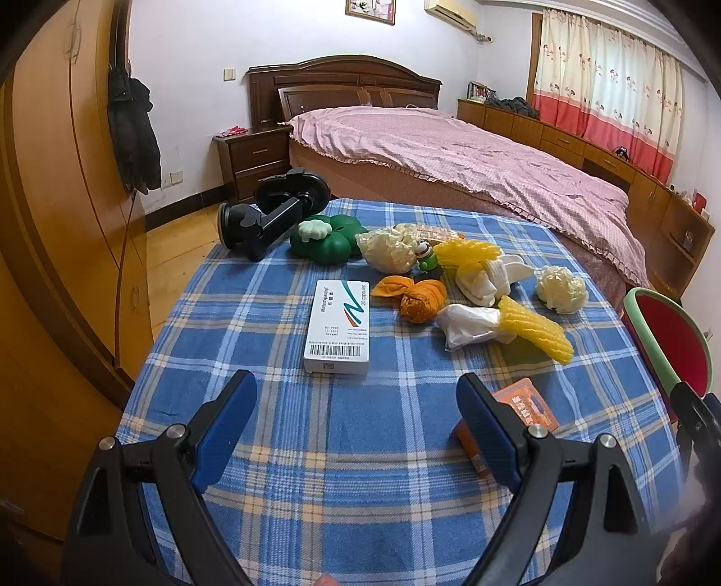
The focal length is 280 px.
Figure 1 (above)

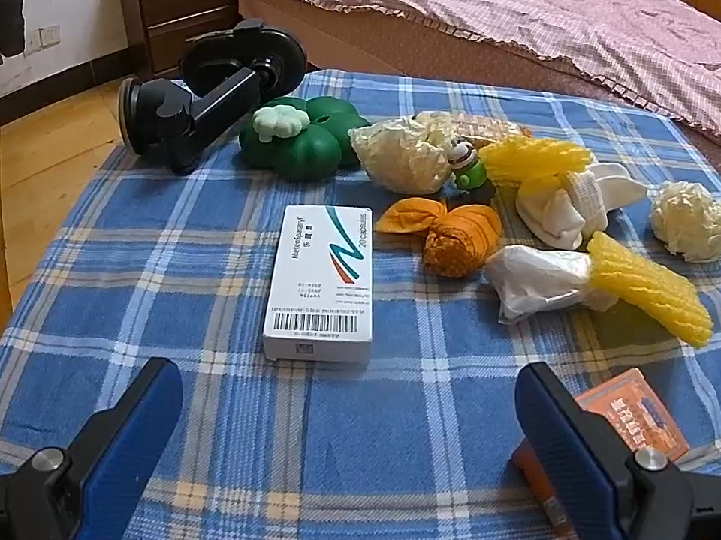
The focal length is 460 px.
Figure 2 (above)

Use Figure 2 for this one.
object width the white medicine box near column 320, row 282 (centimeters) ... 5.0
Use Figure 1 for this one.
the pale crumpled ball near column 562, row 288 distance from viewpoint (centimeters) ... 24.0
